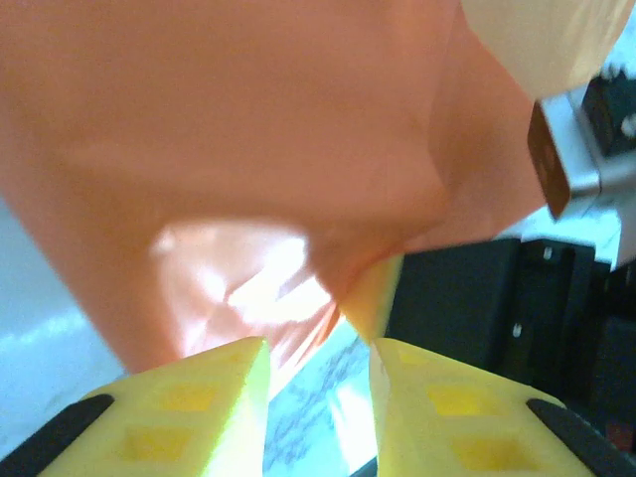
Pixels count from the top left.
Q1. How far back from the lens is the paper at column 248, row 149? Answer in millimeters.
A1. The paper at column 248, row 149 has a depth from the camera of 121 millimeters.

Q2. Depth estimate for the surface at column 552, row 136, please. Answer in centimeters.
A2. Along the camera's viewing axis, the surface at column 552, row 136 is 13.6 centimeters out.

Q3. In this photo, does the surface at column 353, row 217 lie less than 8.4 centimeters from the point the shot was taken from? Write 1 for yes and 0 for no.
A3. 0

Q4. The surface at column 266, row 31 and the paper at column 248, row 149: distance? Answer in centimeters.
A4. The distance from the surface at column 266, row 31 to the paper at column 248, row 149 is 3.5 centimeters.

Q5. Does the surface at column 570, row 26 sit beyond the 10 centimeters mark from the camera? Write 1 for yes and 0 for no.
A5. 1

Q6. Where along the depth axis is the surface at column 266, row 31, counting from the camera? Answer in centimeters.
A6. From the viewpoint of this photo, the surface at column 266, row 31 is 11.4 centimeters away.

